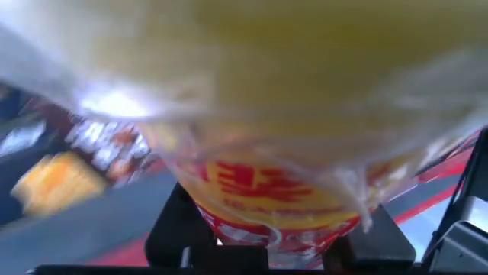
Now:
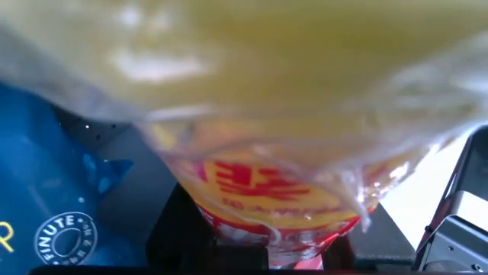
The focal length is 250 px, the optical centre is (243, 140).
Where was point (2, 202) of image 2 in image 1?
out of view
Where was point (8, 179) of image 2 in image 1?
out of view
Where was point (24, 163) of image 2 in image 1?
out of view
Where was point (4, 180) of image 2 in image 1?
out of view
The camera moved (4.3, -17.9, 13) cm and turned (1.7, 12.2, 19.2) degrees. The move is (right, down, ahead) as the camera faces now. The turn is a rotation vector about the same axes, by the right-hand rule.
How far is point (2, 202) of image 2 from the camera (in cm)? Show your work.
Match in image 1: out of view, so can't triangulate
Depth: about 12.3 cm
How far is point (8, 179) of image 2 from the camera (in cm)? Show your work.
Match in image 1: out of view, so can't triangulate
Depth: about 12.6 cm
